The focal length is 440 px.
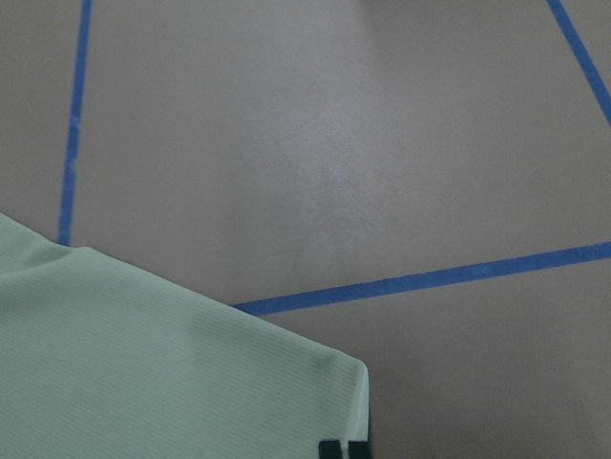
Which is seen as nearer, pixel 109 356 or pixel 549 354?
pixel 549 354

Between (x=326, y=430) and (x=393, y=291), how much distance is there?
0.092 metres

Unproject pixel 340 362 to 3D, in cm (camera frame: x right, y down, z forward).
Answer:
(2.0, 8.2, 26.7)

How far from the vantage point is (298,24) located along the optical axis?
37.7cm

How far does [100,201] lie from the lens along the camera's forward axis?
330mm

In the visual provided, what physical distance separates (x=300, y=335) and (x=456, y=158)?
0.164 metres

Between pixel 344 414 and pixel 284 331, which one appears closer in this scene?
pixel 344 414

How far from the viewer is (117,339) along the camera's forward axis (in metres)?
0.288

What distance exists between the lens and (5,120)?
371mm

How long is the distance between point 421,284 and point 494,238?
0.057 m

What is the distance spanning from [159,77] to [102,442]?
0.276 meters

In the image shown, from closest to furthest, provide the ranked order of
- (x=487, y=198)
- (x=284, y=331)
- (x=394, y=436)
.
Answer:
(x=394, y=436) < (x=284, y=331) < (x=487, y=198)

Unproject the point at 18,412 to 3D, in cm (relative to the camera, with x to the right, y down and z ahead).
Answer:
(-18.2, 11.6, 27.7)

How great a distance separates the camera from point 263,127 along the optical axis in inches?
13.37

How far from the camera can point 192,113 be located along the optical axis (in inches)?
13.88

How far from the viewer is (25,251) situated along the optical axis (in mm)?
320

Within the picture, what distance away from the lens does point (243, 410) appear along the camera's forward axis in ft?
0.863

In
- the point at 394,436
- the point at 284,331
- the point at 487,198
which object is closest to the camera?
the point at 394,436

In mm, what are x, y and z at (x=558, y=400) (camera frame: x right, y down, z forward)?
(142, 97, 248)

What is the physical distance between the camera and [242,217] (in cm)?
31.2

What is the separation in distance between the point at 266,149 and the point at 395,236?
116mm

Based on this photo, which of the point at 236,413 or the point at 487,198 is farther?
the point at 487,198

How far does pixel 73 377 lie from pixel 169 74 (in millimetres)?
244
